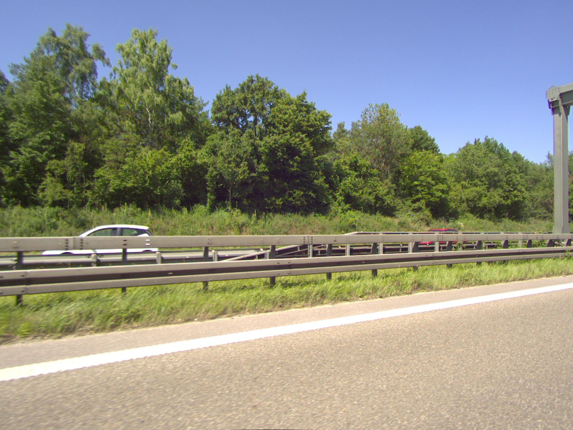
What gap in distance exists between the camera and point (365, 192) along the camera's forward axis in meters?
42.4

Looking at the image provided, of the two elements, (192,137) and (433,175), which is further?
(433,175)

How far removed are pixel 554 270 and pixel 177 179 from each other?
28359 millimetres

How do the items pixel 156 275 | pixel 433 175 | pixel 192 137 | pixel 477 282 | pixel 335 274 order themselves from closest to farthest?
pixel 156 275
pixel 335 274
pixel 477 282
pixel 192 137
pixel 433 175

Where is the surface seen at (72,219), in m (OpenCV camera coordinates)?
(-15.44, 0.28, 24.87)

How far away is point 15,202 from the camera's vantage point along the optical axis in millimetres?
24543

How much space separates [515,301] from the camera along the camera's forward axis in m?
6.70

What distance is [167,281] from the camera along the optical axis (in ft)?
17.6

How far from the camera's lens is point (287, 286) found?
6.36 metres

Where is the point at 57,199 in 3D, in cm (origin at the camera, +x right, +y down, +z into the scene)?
(-1930, -125, 2905)

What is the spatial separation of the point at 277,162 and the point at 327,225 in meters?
8.51

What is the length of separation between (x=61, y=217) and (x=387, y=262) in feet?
83.4

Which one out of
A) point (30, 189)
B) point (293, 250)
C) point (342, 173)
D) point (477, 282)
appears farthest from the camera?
point (342, 173)

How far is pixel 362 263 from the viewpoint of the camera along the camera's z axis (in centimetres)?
742

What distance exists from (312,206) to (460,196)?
94.7 ft

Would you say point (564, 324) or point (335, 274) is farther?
point (335, 274)

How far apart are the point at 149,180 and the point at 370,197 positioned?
25175 mm

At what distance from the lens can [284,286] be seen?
20.7ft

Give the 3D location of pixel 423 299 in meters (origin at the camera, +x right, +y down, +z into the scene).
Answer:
(2.52, 1.50, 6.57)

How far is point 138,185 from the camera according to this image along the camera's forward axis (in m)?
29.1

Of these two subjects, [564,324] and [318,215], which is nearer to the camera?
[564,324]

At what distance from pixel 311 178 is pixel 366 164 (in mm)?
9847

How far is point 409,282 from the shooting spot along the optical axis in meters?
7.47
